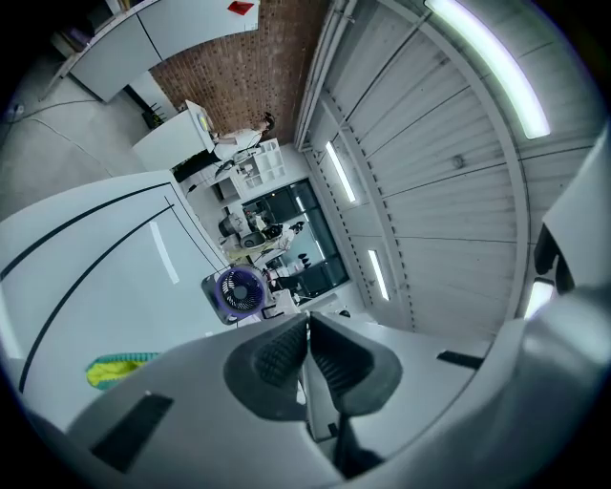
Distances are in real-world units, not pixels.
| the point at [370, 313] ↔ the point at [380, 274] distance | 7.8 ft. |
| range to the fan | 1.3 ft. |
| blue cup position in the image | Not found. |
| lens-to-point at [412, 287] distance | 7.4 ft. |
